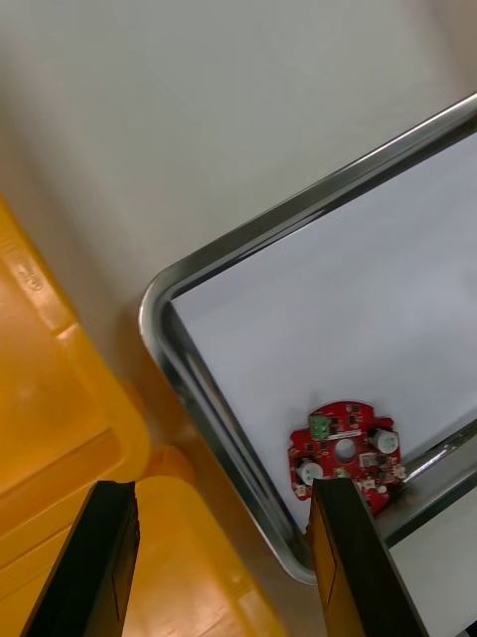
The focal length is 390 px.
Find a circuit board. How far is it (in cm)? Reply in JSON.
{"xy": [347, 439], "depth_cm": 30.2}
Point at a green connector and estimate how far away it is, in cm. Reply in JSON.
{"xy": [318, 428], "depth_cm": 29.4}
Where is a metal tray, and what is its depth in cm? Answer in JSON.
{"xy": [434, 479], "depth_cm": 30.2}
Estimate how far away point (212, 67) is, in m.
0.280
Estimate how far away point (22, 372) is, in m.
0.267
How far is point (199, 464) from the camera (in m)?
0.289
